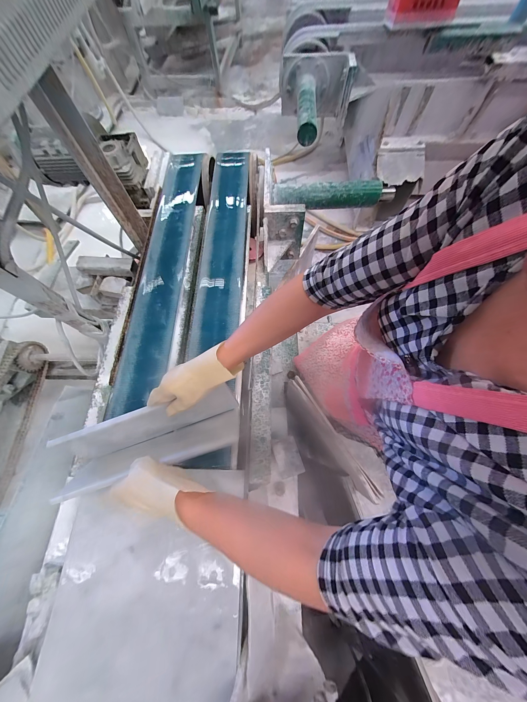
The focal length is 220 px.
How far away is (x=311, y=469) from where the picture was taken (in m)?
1.02

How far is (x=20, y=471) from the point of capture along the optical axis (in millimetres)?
1138

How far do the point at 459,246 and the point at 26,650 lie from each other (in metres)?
0.85

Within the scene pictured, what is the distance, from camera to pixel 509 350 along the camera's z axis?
0.495 feet

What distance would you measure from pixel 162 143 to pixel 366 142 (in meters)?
1.79

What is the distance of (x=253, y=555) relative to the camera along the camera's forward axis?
233 mm

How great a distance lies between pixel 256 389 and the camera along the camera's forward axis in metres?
0.48

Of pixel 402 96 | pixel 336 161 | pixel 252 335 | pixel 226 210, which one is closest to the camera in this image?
pixel 252 335

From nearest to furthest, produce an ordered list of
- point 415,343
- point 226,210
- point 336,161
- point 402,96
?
point 415,343 < point 226,210 < point 402,96 < point 336,161

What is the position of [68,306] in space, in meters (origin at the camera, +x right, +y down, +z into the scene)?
(-0.428, -0.099, 0.490)

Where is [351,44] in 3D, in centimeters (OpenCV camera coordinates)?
(42.6, -148.8, 108.1)

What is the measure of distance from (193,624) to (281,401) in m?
0.55

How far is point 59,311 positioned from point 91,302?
0.54m

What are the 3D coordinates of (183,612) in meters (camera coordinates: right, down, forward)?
(-0.129, 0.421, 0.358)

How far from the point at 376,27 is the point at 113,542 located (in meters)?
2.17

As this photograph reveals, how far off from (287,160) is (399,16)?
110.1 cm

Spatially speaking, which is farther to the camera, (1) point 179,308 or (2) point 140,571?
(1) point 179,308

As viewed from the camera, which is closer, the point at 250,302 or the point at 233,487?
the point at 233,487

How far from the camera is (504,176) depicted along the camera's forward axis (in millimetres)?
146

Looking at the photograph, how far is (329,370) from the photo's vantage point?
613mm

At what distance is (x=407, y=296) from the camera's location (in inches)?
8.72

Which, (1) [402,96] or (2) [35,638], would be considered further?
(1) [402,96]

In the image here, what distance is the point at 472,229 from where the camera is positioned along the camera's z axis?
16.3 centimetres
